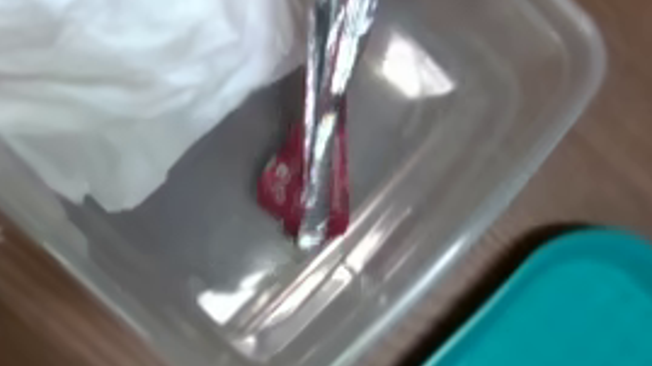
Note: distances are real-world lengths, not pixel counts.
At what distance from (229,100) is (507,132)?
134mm

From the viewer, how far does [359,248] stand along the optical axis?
0.379m

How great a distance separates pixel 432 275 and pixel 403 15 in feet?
0.483

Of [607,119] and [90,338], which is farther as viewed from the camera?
[607,119]

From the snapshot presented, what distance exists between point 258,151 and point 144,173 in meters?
0.056

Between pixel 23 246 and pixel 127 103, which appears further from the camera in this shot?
pixel 23 246

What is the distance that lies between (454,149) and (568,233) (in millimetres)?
65

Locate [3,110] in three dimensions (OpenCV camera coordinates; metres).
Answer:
(-0.124, -0.028, 0.291)

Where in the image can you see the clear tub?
[485,139]

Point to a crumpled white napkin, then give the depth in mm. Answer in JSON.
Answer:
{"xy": [86, 6], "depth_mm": 320}

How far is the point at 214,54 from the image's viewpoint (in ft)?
1.081

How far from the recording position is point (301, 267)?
1.222 ft

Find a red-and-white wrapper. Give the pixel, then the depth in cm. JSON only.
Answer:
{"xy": [323, 88], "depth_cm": 31.6}

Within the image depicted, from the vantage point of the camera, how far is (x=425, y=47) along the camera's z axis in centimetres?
38.4

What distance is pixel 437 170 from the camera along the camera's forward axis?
0.387 m

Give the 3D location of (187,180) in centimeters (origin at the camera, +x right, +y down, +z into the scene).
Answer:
(-6.4, -0.1, 35.9)

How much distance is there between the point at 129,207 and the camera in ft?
1.120

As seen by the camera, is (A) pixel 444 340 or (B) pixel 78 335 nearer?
(B) pixel 78 335

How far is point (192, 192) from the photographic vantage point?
360mm

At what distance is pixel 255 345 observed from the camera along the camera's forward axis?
1.205 feet
